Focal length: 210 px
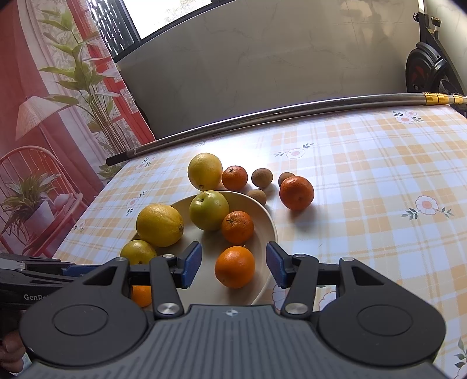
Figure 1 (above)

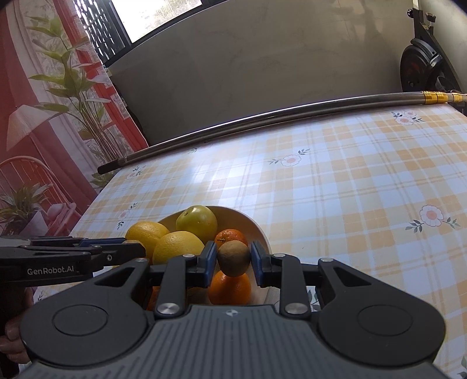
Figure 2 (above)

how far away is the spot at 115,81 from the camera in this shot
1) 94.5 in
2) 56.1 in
2) 56.1 in
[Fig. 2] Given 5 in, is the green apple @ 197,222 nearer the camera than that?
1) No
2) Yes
1) No
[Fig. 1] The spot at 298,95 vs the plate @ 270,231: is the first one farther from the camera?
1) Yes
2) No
1) Yes
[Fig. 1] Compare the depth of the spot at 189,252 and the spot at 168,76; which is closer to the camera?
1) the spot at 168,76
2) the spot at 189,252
2) the spot at 189,252
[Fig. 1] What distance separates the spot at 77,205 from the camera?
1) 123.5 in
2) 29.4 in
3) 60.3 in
2) 29.4 in
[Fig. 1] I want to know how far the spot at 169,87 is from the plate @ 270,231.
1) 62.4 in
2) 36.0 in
1) 62.4 in
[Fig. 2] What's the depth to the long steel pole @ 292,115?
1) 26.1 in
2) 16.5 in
2) 16.5 in
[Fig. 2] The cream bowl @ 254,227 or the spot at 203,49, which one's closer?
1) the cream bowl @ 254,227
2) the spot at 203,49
1) the cream bowl @ 254,227
